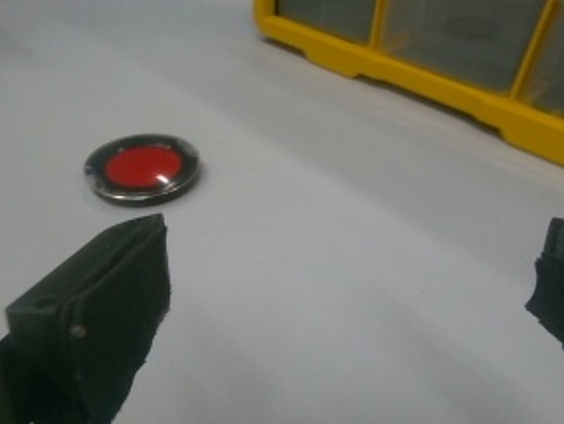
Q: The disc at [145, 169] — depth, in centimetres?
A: 24.3
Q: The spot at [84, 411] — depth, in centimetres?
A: 6.4
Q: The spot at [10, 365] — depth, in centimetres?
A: 6.3
